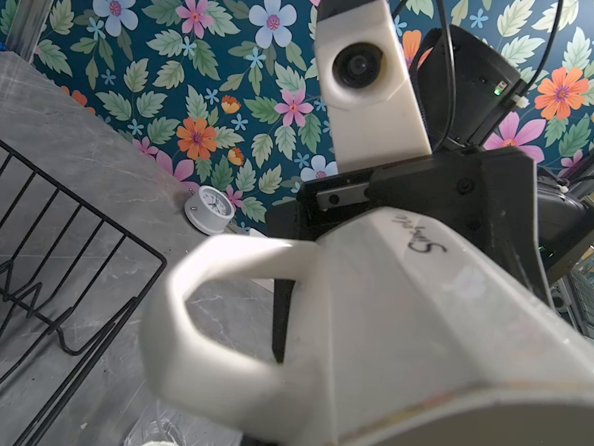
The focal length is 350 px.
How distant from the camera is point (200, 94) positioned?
69.7 cm

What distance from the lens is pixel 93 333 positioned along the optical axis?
1.270 ft

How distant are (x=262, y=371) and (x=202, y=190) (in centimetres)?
60.3

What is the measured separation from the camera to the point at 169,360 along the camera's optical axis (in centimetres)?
6.6

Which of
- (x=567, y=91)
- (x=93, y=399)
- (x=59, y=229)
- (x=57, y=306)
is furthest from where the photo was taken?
(x=567, y=91)

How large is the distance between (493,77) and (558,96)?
58.3cm

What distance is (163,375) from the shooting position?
6.6 centimetres

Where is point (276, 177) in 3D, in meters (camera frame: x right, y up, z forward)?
(-0.048, 0.095, 0.759)

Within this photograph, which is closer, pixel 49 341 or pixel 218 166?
pixel 49 341

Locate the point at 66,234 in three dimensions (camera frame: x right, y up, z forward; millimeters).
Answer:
(-300, -13, 448)

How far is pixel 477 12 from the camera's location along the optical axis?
0.60 m

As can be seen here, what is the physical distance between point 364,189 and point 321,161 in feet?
1.85

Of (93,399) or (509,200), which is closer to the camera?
(509,200)

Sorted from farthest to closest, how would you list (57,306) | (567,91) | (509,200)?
(567,91) → (57,306) → (509,200)

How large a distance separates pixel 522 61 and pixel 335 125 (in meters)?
0.64

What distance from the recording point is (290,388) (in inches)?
2.82

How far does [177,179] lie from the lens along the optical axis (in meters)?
0.71

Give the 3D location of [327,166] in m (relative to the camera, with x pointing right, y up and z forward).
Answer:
(0.063, 0.113, 0.740)

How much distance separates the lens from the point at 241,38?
0.65 m

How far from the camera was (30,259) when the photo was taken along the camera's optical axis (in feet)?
1.29

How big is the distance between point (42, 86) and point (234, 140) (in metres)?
0.35

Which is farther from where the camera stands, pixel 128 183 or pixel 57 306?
pixel 128 183

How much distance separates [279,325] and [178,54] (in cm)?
67.3
